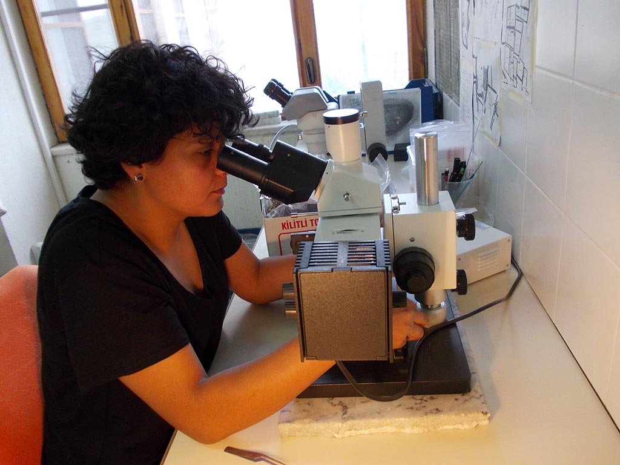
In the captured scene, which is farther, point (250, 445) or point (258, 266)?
point (258, 266)

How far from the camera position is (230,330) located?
3.47ft

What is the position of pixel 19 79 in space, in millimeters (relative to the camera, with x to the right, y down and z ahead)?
(-1668, -880, 2643)

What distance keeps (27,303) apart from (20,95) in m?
2.21

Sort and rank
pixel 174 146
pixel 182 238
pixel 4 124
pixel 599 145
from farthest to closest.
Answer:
1. pixel 4 124
2. pixel 182 238
3. pixel 174 146
4. pixel 599 145

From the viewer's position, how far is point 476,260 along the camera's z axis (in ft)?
3.52

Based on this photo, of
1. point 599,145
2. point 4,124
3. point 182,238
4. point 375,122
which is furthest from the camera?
point 4,124

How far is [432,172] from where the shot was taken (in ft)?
2.37

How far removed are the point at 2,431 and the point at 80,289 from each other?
0.32 meters

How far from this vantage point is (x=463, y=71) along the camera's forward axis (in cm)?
166

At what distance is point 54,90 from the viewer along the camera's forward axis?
277 centimetres

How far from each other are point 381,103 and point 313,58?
99 cm

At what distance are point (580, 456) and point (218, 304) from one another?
741 mm

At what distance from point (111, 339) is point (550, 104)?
34.7 inches

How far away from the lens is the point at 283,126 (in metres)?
2.74

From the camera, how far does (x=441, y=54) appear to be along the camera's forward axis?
2.21m

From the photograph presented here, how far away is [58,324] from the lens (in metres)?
0.81

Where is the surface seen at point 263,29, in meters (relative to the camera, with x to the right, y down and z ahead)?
(-0.28, -1.19, 2.71)

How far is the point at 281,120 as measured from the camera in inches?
113

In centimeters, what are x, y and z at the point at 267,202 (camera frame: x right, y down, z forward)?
(-12, -8, 126)

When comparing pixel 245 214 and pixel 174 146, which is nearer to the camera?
pixel 174 146

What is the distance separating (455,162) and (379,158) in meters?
0.27

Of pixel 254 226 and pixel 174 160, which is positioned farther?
pixel 254 226
